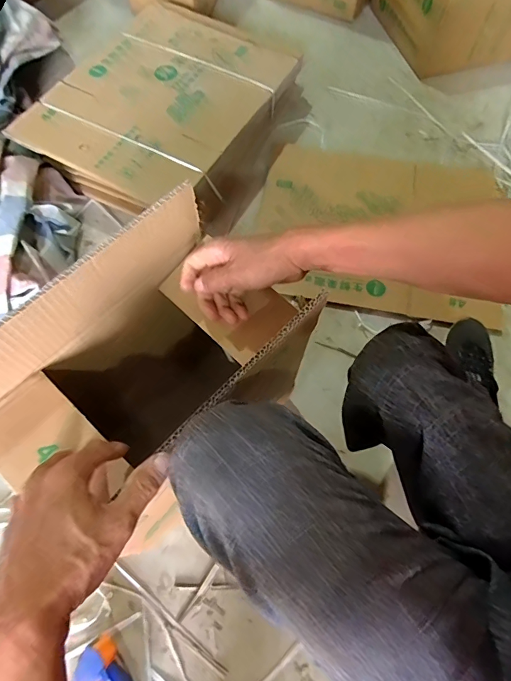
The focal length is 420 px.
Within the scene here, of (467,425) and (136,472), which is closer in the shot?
(136,472)

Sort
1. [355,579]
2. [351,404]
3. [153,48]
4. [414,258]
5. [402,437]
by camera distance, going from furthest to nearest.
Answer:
[153,48], [351,404], [402,437], [414,258], [355,579]

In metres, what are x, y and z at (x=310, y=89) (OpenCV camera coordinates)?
(0.153, -0.704, 1.183)

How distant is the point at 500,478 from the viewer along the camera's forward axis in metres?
0.375

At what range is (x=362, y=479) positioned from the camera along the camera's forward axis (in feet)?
2.412

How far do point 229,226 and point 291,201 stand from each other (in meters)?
0.161

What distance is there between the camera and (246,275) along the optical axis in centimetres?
43.9

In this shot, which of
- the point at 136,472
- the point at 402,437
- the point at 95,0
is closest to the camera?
the point at 136,472

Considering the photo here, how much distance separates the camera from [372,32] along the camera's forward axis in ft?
4.280

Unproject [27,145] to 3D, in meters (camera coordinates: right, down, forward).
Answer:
(-0.467, -0.401, 0.864)

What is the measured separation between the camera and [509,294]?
345mm

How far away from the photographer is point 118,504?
313 millimetres

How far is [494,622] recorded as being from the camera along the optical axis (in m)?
0.321

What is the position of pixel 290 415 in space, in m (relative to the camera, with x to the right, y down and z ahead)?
(0.029, 0.063, 0.351)

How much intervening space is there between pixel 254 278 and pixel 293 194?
64.2cm

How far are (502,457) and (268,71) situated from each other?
98.2 cm

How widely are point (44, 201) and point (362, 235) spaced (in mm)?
735

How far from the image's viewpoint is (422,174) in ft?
3.383

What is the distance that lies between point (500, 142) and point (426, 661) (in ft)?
3.903

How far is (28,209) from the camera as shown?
2.650 feet

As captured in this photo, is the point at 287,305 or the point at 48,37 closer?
the point at 287,305

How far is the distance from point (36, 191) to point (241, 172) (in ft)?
1.438

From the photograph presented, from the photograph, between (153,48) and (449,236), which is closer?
(449,236)
